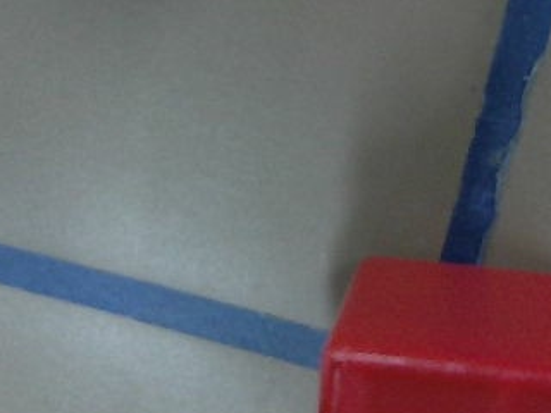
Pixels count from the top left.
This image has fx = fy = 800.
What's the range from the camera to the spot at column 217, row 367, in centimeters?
I'd estimate 18.9 centimeters.
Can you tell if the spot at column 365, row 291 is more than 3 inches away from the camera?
Yes.
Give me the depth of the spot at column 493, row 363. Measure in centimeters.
It's about 12.8 centimeters away.
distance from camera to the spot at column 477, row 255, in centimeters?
I'd say 16.8 centimeters.
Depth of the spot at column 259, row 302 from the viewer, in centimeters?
Roughly 18.2 centimeters from the viewpoint.
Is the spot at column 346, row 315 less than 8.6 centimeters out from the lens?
No.
